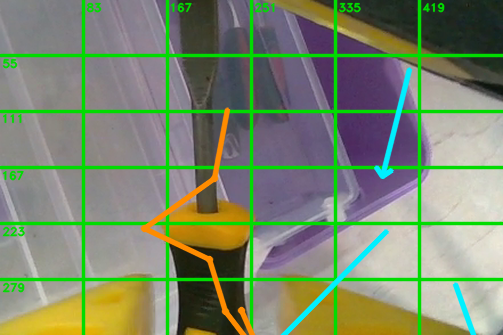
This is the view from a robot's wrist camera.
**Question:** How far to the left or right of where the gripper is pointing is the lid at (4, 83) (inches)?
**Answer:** Left 4.5 inches.

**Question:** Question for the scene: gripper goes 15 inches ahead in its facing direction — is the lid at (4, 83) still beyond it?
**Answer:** No.

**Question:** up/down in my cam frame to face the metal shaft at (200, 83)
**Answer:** Up.

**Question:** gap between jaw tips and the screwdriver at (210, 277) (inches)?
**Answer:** 0.6 inches.

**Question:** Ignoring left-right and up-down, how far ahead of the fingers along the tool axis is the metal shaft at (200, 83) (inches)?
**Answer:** 0.4 inches.

